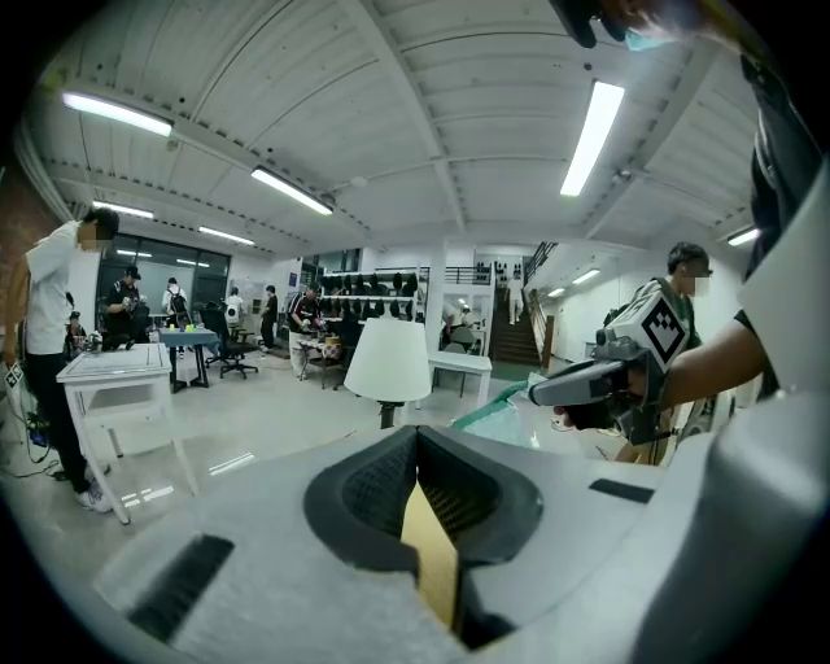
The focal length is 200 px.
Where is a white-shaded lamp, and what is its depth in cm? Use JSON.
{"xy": [391, 365], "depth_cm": 40.4}
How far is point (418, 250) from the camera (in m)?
5.041
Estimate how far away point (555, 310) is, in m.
4.723
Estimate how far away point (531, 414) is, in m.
2.344
